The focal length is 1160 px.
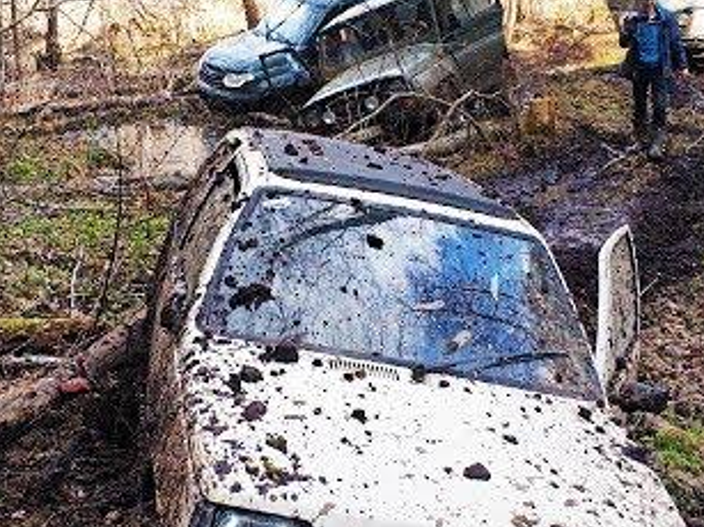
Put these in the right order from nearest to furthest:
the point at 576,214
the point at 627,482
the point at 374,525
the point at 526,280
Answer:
the point at 374,525 → the point at 627,482 → the point at 526,280 → the point at 576,214

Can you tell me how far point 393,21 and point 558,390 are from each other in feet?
32.9

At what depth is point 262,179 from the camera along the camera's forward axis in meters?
5.12

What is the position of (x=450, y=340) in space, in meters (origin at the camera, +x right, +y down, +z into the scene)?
(0.38, 0.30, 4.53)

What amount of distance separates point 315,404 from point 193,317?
2.49 ft

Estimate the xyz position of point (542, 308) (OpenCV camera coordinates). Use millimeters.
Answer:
(794, 190, 4902)

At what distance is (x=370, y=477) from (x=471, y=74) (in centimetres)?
1110

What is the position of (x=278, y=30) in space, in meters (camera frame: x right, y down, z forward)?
(-0.93, -2.91, 14.80)

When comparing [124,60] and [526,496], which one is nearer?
[526,496]

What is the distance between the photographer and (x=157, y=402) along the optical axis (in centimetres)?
444

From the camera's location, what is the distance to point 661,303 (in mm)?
9076

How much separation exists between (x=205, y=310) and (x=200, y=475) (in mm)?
1058

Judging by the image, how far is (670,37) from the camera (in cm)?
1292

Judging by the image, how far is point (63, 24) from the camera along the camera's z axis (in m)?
22.8

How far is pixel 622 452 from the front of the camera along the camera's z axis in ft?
14.0

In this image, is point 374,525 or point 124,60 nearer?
point 374,525

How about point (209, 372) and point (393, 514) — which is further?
point (209, 372)

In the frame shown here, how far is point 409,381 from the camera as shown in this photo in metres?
4.25

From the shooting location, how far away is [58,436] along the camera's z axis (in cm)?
586

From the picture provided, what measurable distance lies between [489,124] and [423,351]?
9.99 meters

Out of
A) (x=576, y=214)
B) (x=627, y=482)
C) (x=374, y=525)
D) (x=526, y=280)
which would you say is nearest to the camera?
(x=374, y=525)

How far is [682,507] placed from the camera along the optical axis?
588 cm

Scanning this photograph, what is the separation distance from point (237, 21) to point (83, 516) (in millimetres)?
16774
